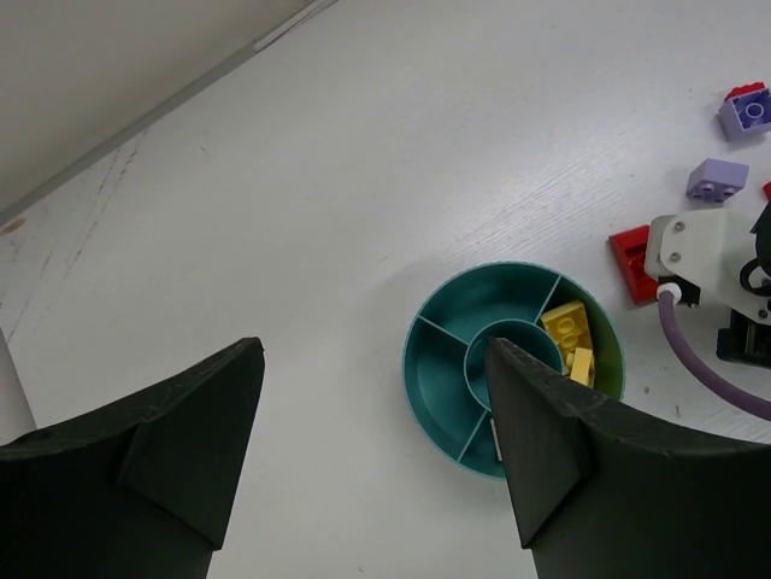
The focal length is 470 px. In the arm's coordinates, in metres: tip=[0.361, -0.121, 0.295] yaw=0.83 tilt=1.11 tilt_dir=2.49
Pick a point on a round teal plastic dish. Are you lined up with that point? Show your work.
Round teal plastic dish: at (496, 300)
Spot straight below the gripper: (435, 377)
Error right in the image ≈ 0.053 m
Error up in the image ≈ 0.063 m
Image right, in the arm's axes = (cos(yaw), sin(yaw)) = (cos(0.83), sin(0.83)) = (0.675, 0.738)
Image up, in the arm's axes = (-sin(yaw), cos(yaw)) = (-0.738, 0.675)
Move = error right * image right + error up * image up = 0.053 * (0.675, 0.738) + 0.063 * (-0.738, 0.675) = (-0.011, 0.082) m
Goal = tip + move = (0.361, -0.121) + (-0.011, 0.082) = (0.350, -0.039) m
Length of the move = sqrt((-0.011)^2 + 0.082^2) = 0.083 m
Lined up (within 0.02 m)? 0.083 >= 0.02, so no
